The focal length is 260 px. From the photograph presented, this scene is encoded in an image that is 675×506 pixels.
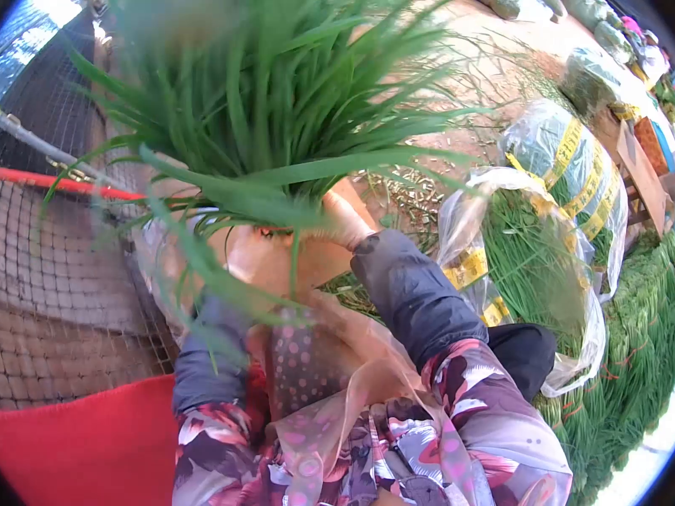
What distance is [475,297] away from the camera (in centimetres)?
56.8

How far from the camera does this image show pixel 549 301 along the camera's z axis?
0.506 m

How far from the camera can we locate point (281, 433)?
0.747 feet

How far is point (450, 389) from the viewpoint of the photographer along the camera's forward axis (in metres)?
0.219

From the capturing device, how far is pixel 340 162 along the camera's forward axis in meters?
0.122

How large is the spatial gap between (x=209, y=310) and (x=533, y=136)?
89.1cm

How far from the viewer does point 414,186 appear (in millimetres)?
799

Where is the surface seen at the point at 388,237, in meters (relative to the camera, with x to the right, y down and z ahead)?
(0.070, -0.021, 0.355)

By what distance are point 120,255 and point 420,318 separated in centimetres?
81.8

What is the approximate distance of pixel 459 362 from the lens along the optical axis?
0.766 ft

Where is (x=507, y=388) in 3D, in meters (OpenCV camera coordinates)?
(0.164, 0.130, 0.184)

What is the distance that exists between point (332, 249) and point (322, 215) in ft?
0.491

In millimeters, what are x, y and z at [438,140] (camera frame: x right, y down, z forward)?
(358, -395, 806)

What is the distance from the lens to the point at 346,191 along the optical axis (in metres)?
0.538

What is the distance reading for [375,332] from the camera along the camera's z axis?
53.1cm

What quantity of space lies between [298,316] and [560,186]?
806 millimetres

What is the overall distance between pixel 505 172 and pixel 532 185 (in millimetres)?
78
